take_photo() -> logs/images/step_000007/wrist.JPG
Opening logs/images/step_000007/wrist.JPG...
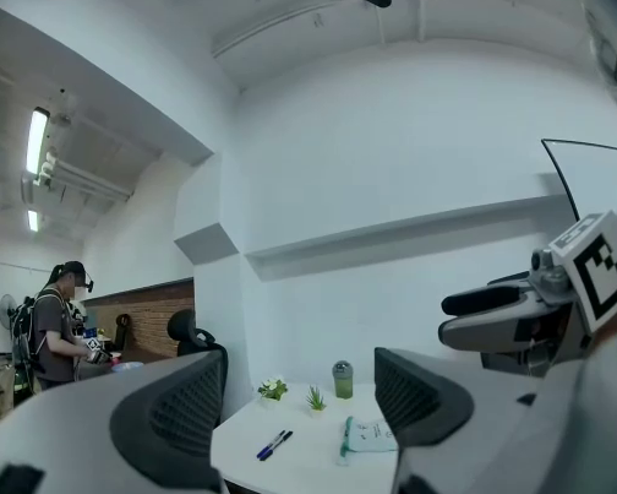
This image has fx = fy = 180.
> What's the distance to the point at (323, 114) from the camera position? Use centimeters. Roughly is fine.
Close to 105 cm.
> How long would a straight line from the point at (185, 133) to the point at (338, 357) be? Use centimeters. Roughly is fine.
My estimate is 149 cm.
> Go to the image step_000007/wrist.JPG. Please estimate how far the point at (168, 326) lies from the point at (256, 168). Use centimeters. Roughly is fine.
About 107 cm, straight-line.
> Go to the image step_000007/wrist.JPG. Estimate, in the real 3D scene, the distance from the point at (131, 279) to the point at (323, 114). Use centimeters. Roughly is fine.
Looks like 239 cm.
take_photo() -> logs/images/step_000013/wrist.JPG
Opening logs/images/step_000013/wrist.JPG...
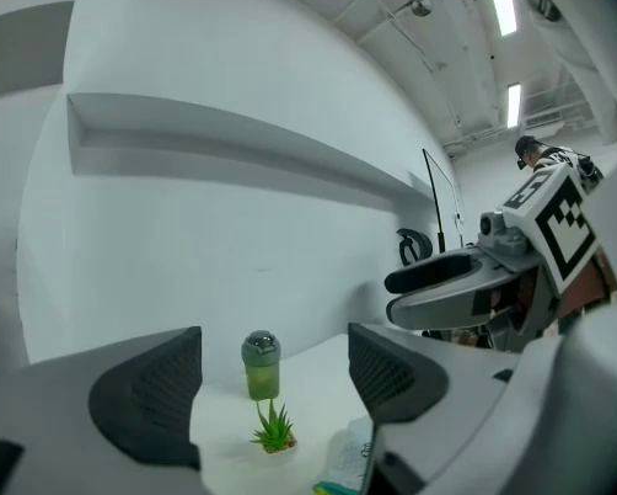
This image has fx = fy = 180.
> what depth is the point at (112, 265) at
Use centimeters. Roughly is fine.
It's 31 cm away.
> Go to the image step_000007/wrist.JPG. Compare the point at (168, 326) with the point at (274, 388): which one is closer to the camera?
Going with the point at (274, 388).
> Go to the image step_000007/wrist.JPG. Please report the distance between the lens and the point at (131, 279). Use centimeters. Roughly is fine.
151 cm.
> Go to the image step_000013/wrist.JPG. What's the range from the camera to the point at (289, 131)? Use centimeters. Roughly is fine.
About 53 cm.
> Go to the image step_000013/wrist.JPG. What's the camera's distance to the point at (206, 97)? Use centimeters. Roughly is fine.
It's roughly 35 cm from the lens.
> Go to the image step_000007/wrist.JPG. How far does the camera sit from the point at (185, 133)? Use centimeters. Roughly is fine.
About 84 cm.
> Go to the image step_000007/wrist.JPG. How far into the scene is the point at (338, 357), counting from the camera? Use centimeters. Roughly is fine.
The depth is 86 cm.
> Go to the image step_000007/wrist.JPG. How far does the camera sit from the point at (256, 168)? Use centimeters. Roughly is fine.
112 cm, roughly.
